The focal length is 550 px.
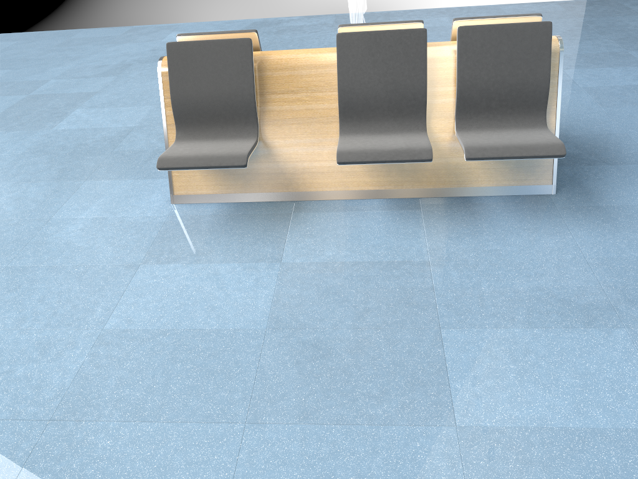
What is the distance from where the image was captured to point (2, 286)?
279 centimetres

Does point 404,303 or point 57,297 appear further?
point 57,297

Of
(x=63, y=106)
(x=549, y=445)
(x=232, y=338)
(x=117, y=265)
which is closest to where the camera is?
(x=549, y=445)

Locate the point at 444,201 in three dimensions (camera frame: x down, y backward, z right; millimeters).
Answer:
(-222, -3194, 726)

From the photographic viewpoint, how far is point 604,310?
7.65 ft

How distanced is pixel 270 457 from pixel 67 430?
0.77 m

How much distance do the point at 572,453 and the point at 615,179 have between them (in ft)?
6.69

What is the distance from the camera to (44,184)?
3760 millimetres

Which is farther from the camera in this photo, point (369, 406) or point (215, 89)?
point (215, 89)

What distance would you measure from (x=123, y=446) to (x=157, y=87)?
4.27 meters

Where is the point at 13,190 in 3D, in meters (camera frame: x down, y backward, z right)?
(-0.33, -3.71, -2.05)

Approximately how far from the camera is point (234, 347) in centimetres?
230

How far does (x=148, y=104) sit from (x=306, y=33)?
2723mm

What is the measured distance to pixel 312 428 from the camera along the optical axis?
6.35ft

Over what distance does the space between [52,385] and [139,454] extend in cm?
56

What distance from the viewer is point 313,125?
321 cm

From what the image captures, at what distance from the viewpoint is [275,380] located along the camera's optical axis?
2132 mm

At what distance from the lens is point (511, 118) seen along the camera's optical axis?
3.06 metres

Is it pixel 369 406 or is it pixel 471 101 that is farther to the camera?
pixel 471 101

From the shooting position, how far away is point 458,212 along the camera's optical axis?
3081 millimetres

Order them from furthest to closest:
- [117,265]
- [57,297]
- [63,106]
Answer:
1. [63,106]
2. [117,265]
3. [57,297]

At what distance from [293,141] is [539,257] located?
1.49 meters

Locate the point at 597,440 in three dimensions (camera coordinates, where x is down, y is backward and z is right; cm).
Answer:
(66, -182, 92)
